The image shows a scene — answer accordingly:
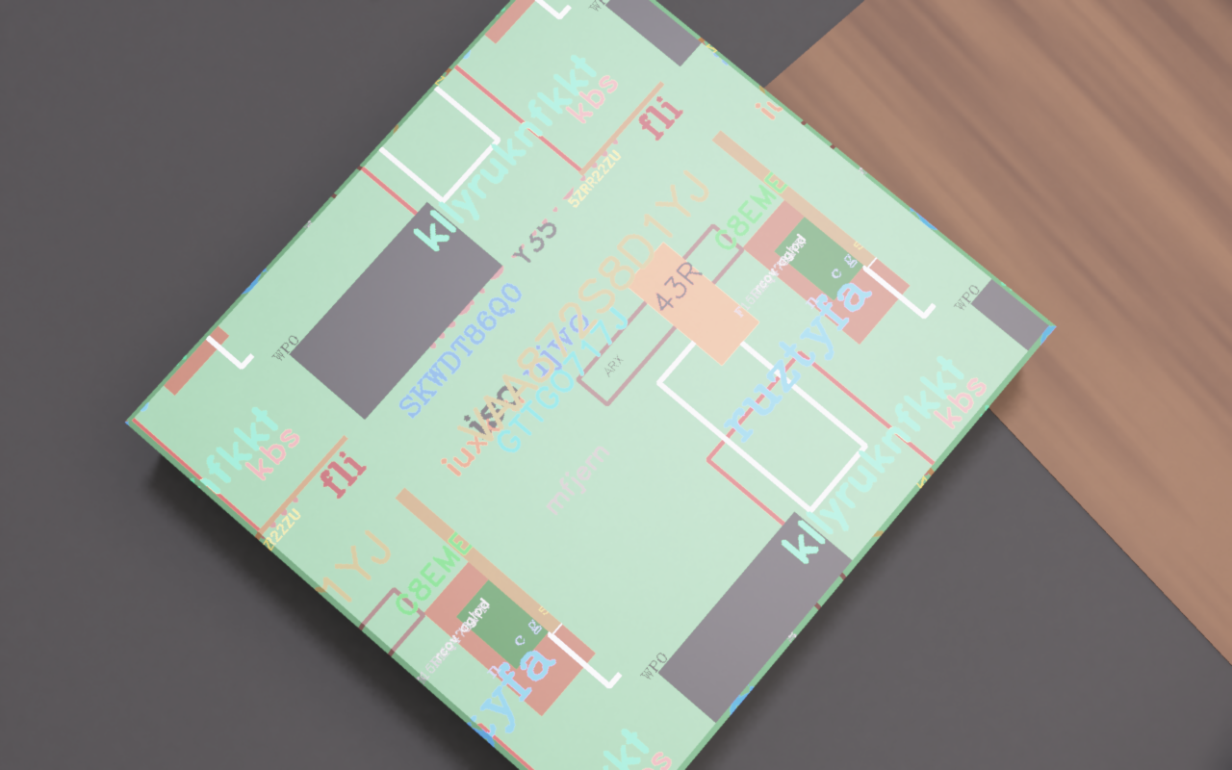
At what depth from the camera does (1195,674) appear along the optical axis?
0.962ft

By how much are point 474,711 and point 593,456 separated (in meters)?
0.04

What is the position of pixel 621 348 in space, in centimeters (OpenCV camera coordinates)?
(0.1, -0.5, 27.7)

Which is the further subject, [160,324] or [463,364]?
[160,324]

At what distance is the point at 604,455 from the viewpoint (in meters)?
0.27

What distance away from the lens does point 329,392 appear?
0.28 meters

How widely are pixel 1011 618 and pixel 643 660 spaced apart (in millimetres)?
59

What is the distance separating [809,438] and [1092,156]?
69mm

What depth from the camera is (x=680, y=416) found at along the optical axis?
27.5 cm

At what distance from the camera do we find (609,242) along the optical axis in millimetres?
279

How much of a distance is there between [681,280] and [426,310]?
0.114ft

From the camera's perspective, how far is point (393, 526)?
27.2 centimetres

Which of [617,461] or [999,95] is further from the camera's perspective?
[999,95]

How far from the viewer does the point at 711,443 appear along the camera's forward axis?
0.27m

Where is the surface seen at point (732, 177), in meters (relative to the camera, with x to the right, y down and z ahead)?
(0.016, -0.028, 0.281)

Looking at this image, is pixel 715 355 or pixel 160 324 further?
pixel 160 324

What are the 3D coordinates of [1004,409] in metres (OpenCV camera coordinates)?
(0.057, 0.004, 0.300)

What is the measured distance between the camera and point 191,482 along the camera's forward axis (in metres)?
0.30

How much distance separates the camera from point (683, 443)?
27.4 centimetres

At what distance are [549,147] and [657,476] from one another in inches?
1.89

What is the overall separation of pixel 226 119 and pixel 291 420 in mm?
58
